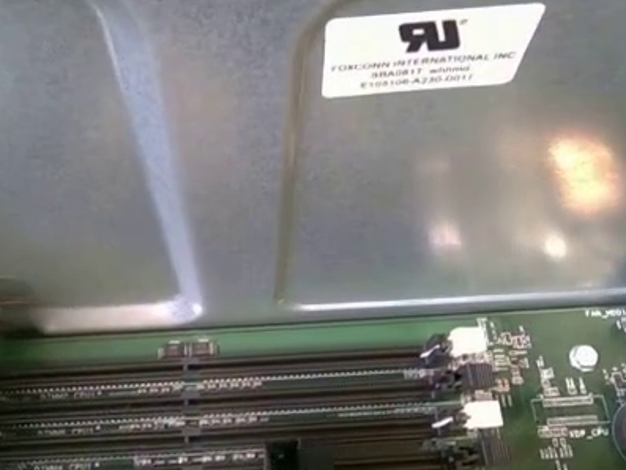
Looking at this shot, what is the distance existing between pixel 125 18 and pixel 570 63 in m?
0.07

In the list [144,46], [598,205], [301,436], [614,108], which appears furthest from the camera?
[301,436]

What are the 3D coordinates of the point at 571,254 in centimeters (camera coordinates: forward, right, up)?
(16.9, 6.7, -0.5)

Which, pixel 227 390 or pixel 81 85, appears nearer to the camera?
pixel 81 85

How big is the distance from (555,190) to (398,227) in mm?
33

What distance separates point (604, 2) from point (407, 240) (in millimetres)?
71

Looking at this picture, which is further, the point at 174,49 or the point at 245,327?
the point at 245,327

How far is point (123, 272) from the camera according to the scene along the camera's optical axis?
0.16 m

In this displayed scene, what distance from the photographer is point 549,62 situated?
10.0cm

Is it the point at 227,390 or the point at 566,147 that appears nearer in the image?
the point at 566,147

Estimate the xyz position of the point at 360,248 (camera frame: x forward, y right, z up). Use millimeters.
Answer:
(152, 11, -3)

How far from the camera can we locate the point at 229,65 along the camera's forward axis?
0.298 feet

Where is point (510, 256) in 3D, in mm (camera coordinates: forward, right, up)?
(166, 50, -6)

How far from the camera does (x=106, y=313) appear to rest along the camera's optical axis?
0.583 feet

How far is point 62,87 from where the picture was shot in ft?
0.31

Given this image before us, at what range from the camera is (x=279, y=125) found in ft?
0.34

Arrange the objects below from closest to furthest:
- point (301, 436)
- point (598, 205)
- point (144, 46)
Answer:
point (144, 46)
point (598, 205)
point (301, 436)

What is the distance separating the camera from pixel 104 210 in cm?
13.0

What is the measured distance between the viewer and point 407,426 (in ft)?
0.58

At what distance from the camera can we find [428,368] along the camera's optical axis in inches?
7.18

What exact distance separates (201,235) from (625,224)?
0.330ft

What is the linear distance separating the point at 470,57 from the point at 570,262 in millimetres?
95

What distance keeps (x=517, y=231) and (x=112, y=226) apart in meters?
0.09
